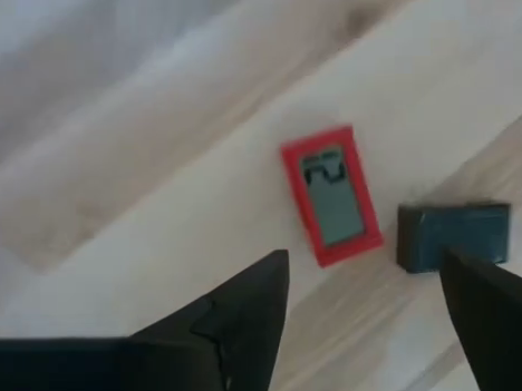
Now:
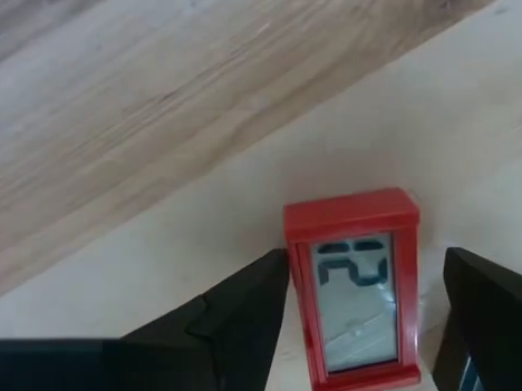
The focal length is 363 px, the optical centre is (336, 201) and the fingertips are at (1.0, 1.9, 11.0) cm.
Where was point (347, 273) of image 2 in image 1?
[322, 175]
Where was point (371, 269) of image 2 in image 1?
[335, 169]
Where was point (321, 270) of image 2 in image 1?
[306, 175]
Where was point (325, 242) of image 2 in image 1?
[305, 155]
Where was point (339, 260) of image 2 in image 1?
[315, 167]
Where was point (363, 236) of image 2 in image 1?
[326, 149]
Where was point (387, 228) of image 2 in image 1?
[338, 141]
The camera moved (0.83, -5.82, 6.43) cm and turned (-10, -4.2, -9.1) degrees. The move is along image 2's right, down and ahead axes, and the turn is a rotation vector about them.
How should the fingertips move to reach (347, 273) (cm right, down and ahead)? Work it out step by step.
Same point in image 1: (322, 175)
Lens distortion: small
Without the rotation = (322, 175) rotated by (10, 4.2, 9.1) degrees = (358, 110)
Disparity in y = 110 − 273 = -163 px
Pixels from centre = 110 − 201 = -91 px
Depth = (focal length × move down − pixels from centre × move ahead) / disparity = (363 × (-5.82) − (-91) × 6.43) / (-163) = (-2112.66 − (-585.13)) / (-163) = -1527.53 / (-163) = 9.4 cm
Right of the camera = (x − centre x) × depth / focal length = (347 − 336) × 9.4 / 363 = 0.3 cm
Down from the camera = (y − centre y) × depth / focal length = (273 − 201) × 9.4 / 363 = 1.9 cm
From the fingertips = (right, down, depth) − fingertips = (0.3, 1.9, 9.4) − (1.0, 1.9, 11.0) = (-0.7, 0.0, -1.6) cm
Between the fingers? yes
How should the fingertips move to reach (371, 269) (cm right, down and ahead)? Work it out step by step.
Same point in image 1: (335, 169)
Lens distortion: small
Without the rotation = (335, 169) rotated by (10, 4.2, 9.1) degrees = (372, 106)
Disparity in y = 106 − 269 = -163 px
Pixels from centre = 106 − 201 = -95 px
Depth = (focal length × move down − pixels from centre × move ahead) / disparity = (363 × (-5.82) − (-95) × 6.43) / (-163) = (-2112.66 − (-610.85)) / (-163) = -1501.81 / (-163) = 9.2 cm
Right of the camera = (x − centre x) × depth / focal length = (371 − 336) × 9.2 / 363 = 0.9 cm
Down from the camera = (y − centre y) × depth / focal length = (269 − 201) × 9.2 / 363 = 1.7 cm
From the fingertips = (right, down, depth) − fingertips = (0.9, 1.7, 9.2) − (1.0, 1.9, 11.0) = (-0.1, -0.2, -1.8) cm
Between the fingers? yes
